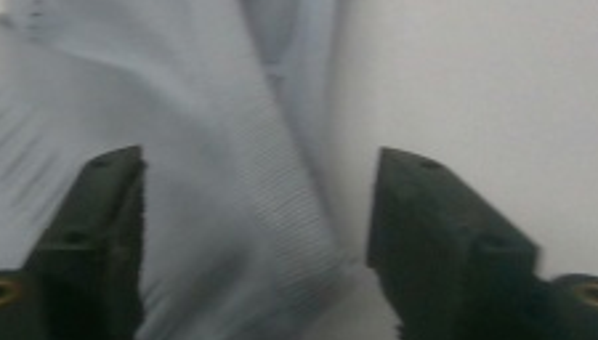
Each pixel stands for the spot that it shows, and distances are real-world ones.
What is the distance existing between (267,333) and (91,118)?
86 millimetres

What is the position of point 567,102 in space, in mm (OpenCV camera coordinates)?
(86, -22, 206)

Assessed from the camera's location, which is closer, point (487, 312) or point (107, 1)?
point (487, 312)

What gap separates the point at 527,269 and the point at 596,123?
0.470 feet

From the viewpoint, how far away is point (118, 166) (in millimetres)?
90

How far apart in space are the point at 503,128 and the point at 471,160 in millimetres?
17

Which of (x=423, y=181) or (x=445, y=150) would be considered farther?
(x=445, y=150)

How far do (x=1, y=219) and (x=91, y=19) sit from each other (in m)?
0.073

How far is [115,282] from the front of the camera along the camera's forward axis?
0.240ft

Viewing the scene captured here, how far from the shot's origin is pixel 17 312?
2.38 inches

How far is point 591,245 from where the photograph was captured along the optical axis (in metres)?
0.180

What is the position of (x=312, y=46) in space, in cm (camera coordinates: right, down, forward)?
(0.4, -4.1, 19.5)

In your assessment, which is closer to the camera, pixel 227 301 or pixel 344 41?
pixel 227 301

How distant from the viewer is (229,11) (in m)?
0.167

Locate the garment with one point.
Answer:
[221, 112]

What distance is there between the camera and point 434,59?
21.7 cm

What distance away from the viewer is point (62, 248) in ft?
0.224

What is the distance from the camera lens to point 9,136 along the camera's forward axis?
18.1 cm
